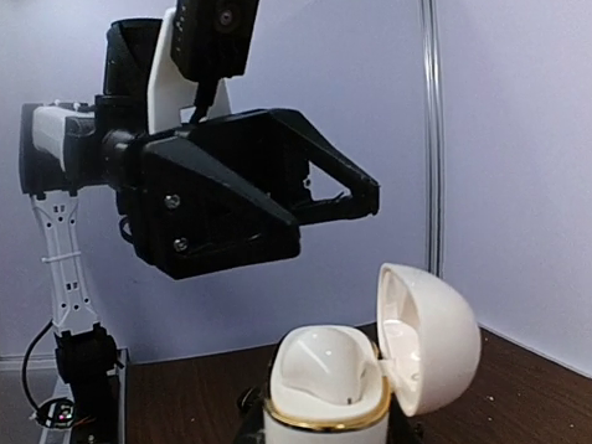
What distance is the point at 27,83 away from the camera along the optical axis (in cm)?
63.3

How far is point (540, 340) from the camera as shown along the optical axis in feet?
2.272

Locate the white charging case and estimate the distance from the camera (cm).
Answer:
[327, 398], 6.7 cm

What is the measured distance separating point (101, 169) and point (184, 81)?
12.9 centimetres

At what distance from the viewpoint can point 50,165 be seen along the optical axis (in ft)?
1.590

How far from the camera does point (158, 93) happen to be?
204 millimetres

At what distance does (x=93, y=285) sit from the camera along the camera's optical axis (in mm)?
733

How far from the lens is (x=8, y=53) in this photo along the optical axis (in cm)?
60.8

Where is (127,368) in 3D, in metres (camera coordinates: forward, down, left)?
(0.711, 0.275, 0.314)

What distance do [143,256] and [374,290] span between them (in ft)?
2.635

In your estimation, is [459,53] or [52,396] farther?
[459,53]

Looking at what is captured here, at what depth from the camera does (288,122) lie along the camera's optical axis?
21.6 cm

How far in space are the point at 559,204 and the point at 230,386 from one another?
648 mm

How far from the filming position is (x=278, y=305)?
870mm

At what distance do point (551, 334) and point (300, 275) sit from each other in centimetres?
52.0

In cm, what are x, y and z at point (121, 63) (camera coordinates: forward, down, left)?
(24.8, -10.2, 11.7)

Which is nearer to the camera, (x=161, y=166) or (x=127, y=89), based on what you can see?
(x=161, y=166)

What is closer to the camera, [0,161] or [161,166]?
[161,166]
